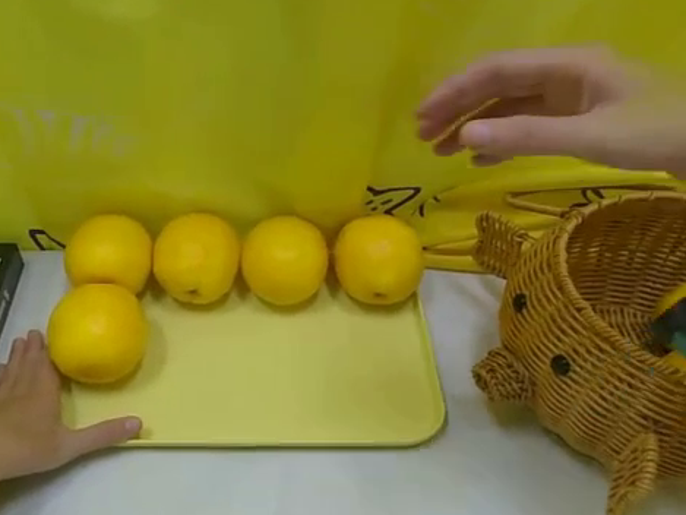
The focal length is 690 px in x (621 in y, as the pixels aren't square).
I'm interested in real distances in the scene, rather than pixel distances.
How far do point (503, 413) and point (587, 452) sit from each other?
6.7 cm

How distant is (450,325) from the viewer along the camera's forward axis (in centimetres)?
60.9

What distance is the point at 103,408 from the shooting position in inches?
20.53

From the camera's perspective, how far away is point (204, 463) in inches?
19.49

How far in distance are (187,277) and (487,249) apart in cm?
25.3

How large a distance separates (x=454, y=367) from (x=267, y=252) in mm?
187

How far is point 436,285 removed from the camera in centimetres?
64.9

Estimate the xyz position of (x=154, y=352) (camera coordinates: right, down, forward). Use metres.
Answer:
(-0.160, 0.089, 0.569)

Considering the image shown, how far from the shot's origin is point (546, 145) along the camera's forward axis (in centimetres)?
31.3

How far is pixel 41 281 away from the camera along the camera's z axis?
62.3 centimetres

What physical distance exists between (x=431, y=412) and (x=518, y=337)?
96 mm

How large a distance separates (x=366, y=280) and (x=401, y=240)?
53mm

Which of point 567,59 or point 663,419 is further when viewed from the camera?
point 663,419

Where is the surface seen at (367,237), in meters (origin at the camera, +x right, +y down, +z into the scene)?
(0.020, -0.019, 0.600)

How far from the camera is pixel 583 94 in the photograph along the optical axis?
320 millimetres

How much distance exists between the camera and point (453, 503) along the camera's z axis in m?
0.50

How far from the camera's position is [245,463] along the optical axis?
0.50m

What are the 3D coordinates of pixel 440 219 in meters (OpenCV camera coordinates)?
(0.090, -0.039, 0.661)

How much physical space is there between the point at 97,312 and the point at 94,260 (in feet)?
0.25
